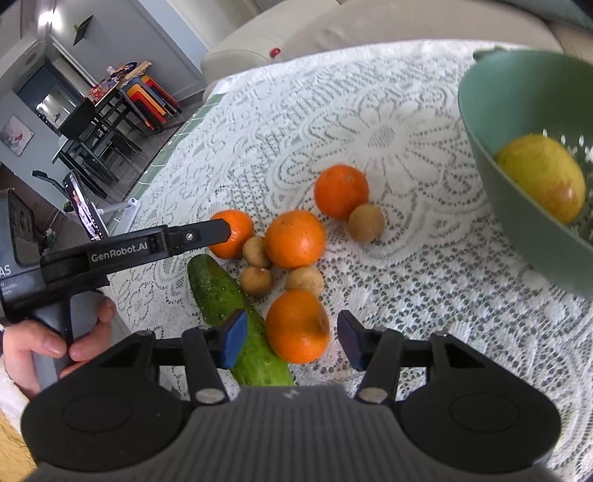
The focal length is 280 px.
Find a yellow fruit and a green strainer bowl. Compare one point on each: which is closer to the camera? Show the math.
Yellow fruit: at (367, 220), depth ≈ 18.9 cm
Green strainer bowl: at (501, 106), depth ≈ 14.5 cm
Depths: 14.5 < 18.9
Closer: green strainer bowl
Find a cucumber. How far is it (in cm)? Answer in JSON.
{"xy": [219, 295], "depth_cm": 19.8}
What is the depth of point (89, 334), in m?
0.154
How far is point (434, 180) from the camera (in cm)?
19.9
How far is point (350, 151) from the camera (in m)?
0.262
